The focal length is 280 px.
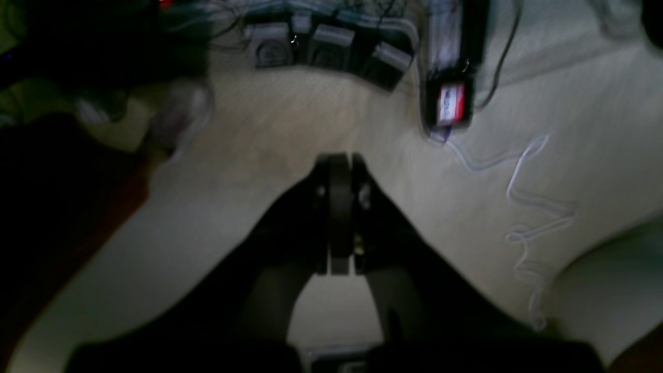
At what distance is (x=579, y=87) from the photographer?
18.6 centimetres

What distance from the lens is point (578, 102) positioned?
19.1cm

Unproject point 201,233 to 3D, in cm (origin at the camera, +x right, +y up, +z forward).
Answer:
(-11.9, -3.9, 24.7)

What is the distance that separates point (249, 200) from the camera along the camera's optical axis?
227mm

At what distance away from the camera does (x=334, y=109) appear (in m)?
0.187

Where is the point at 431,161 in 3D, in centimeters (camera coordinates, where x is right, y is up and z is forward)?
(7.2, 2.2, 21.6)

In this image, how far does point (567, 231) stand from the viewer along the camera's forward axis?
255mm

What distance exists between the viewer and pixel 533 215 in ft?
0.803

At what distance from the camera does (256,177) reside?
216mm

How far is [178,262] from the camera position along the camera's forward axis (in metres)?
0.265

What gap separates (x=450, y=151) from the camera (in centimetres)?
21.2

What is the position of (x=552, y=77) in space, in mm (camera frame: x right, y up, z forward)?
(141, 73, 182)
